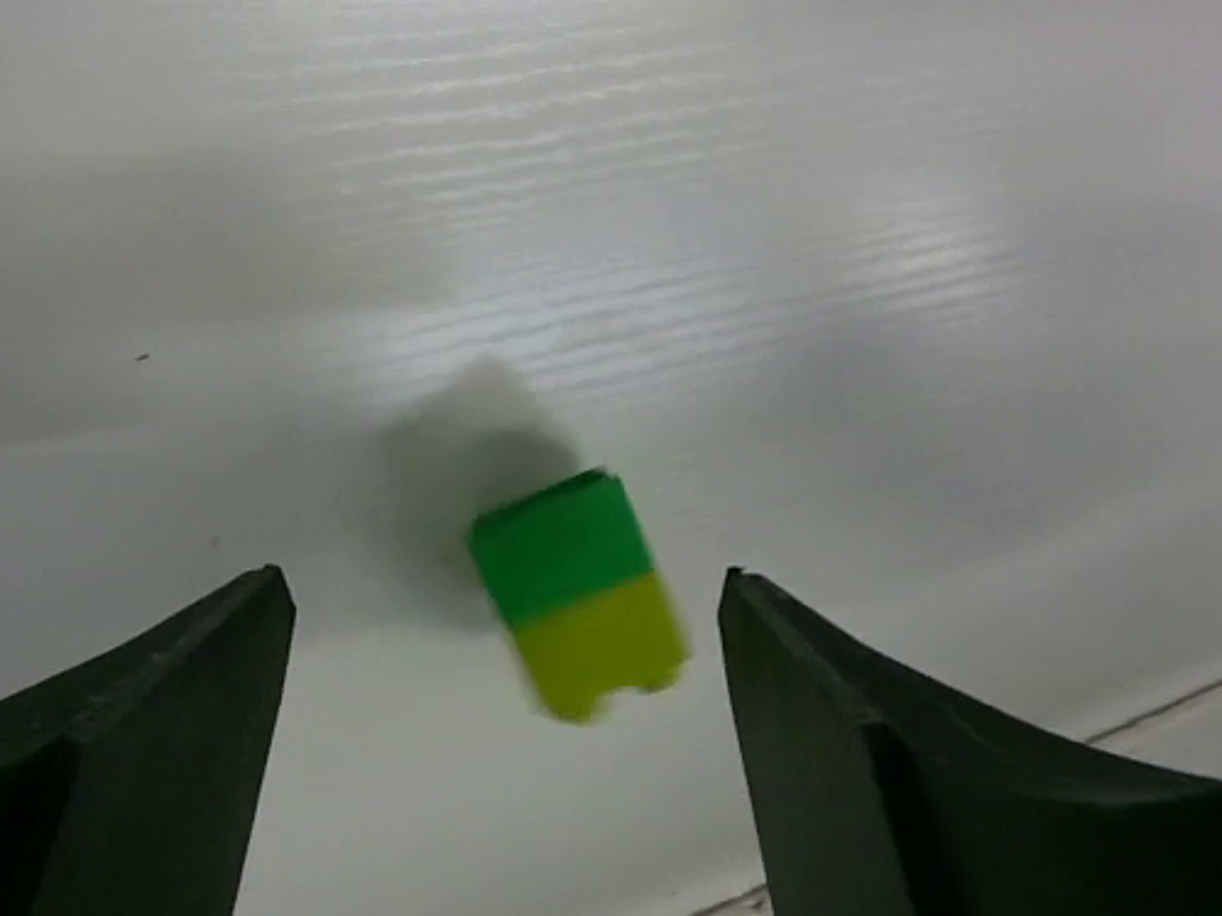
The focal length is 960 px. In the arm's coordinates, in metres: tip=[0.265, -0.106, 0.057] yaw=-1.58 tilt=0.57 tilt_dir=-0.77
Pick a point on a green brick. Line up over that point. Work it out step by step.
Green brick: pixel (566, 542)
Where the gripper would land: (398, 449)
Error right in the image ~ 0.027 m
Error up in the image ~ -0.017 m
Image right, in the arm's axes = (cos(yaw), sin(yaw)) = (cos(-1.58), sin(-1.58)) = (-0.009, -1.000)
Image up, in the arm's axes = (-sin(yaw), cos(yaw)) = (1.000, -0.009)
Move = error right * image right + error up * image up = 0.027 * (-0.009, -1.000) + (-0.017) * (1.000, -0.009) = (-0.017, -0.027) m
Target = tip + move = (0.265, -0.106) + (-0.017, -0.027) = (0.248, -0.133) m
Distance to move = sqrt((-0.017)**2 + (-0.027)**2) = 0.032 m
Lined up before moving (within 0.02 m)? 0.032 >= 0.02, so no
